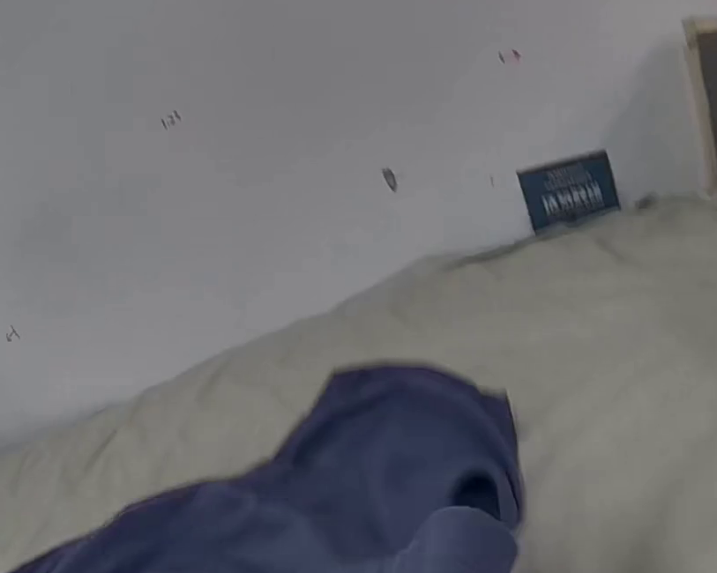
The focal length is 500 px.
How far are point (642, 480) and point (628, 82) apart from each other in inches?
33.28

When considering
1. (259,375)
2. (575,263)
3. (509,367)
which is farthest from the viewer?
(259,375)

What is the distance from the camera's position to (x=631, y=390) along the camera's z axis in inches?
13.00

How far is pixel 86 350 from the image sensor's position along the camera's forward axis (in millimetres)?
1108

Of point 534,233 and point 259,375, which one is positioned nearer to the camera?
point 259,375

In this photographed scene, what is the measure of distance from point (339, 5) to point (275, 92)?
0.196m

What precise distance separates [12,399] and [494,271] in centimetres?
127.4

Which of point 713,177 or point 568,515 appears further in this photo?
point 713,177

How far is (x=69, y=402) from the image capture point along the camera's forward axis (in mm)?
1156

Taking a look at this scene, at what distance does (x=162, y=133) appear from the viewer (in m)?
0.955

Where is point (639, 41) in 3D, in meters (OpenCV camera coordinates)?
(0.488, -0.505, 0.805)

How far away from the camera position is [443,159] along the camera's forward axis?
0.922 m

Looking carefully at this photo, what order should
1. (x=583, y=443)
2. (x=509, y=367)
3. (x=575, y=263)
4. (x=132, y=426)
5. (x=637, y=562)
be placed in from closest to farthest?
1. (x=637, y=562)
2. (x=583, y=443)
3. (x=509, y=367)
4. (x=575, y=263)
5. (x=132, y=426)

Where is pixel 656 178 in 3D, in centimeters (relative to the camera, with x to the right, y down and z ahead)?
(56.0, -24.8, 87.0)

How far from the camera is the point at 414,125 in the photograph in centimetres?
91.0

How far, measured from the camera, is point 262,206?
979mm

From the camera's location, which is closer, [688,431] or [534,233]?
[688,431]

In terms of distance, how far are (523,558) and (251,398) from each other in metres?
0.476

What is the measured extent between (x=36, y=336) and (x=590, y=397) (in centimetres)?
124.7

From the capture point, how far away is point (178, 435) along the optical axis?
0.654 m

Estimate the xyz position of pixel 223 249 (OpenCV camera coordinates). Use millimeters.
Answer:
(-270, -82, 1009)

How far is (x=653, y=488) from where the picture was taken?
0.780 feet

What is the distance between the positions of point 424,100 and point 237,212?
40.4 cm
